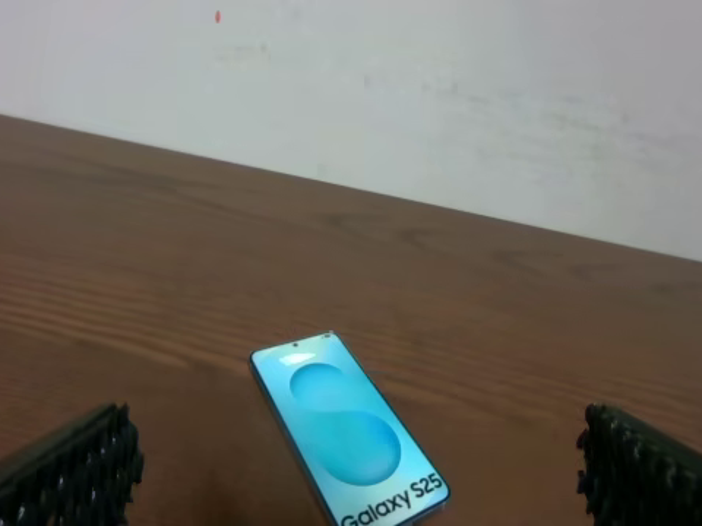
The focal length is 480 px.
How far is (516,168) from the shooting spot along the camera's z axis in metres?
0.596

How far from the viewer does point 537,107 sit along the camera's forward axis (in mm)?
557

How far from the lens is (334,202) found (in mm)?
573

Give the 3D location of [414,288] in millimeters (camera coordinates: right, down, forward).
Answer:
(60, 24, 446)

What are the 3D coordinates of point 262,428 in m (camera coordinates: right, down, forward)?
(-0.053, 0.099, 0.285)

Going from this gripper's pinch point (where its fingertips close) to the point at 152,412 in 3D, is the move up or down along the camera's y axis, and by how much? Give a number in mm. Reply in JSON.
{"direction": "down", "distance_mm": 54}

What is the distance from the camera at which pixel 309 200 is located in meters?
0.564

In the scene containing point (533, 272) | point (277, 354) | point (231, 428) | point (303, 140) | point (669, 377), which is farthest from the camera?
point (303, 140)

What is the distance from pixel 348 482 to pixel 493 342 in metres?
0.193

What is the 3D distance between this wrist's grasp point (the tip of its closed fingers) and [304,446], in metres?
0.192

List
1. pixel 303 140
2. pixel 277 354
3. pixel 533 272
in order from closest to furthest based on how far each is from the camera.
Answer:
pixel 277 354, pixel 533 272, pixel 303 140

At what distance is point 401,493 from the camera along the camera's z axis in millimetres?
256

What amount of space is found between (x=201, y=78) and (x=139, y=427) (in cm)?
43.1

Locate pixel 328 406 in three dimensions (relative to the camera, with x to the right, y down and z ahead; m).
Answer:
(-0.014, 0.090, 0.297)

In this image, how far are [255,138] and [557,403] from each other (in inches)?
17.80

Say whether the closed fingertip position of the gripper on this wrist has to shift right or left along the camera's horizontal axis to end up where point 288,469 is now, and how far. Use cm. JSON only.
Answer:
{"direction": "left", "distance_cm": 3.7}

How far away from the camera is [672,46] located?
1.685 ft

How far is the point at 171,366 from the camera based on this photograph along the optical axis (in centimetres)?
31.3

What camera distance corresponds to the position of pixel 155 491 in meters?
0.242

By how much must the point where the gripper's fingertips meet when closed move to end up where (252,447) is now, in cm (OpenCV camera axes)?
(-5.9, 7.2, 17.8)

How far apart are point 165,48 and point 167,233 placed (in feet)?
0.805

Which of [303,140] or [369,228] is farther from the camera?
[303,140]

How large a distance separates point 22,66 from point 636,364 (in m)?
0.736

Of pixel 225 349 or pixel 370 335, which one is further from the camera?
pixel 370 335

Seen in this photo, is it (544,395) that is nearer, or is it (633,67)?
(544,395)

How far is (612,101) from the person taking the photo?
54.7cm

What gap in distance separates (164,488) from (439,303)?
269mm
